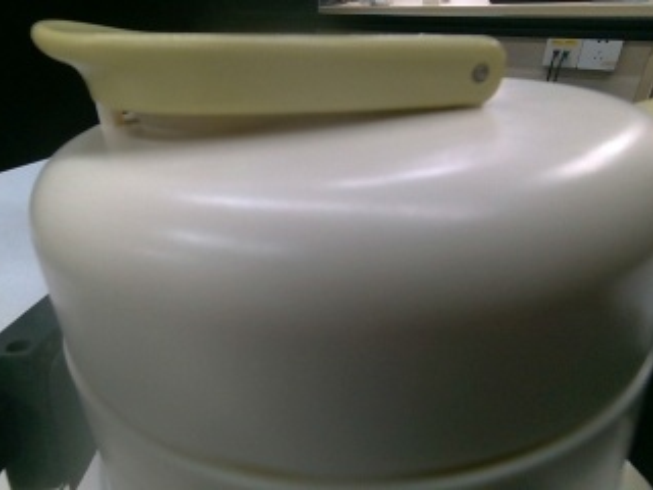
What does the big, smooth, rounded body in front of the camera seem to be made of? It seems to be made of smooth, slightly glossy plastic.
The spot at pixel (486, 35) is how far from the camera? 123.8 cm
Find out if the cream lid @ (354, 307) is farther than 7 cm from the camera no
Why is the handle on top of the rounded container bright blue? It's pale yellow, not blue.
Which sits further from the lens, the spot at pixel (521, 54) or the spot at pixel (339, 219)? the spot at pixel (521, 54)
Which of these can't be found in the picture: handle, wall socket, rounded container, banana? Banana
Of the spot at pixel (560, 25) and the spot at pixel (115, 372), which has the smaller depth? the spot at pixel (115, 372)
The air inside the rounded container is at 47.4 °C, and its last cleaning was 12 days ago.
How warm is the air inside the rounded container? The air inside is at 47.4 °C.
